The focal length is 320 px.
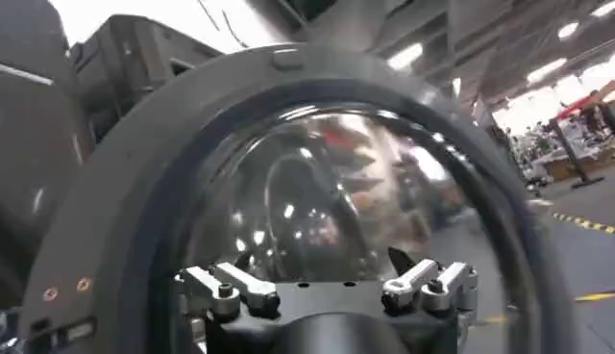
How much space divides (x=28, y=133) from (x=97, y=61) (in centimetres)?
18.2

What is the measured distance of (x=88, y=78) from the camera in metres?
0.432

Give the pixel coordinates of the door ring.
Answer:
(125,182)

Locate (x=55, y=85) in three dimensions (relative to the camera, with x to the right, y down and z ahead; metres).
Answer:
(-0.282, -0.104, 0.354)

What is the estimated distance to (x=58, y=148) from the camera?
12.90 inches

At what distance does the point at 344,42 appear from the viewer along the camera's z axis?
4.126 metres

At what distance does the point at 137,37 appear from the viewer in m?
0.473

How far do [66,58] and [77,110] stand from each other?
7.3cm

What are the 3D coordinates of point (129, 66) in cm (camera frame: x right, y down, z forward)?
(-25.8, -16.1, 46.1)

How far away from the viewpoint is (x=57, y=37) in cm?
38.1

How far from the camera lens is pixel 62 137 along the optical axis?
33.7 cm

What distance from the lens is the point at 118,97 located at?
0.450m

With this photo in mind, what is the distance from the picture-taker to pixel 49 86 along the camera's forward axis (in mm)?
348
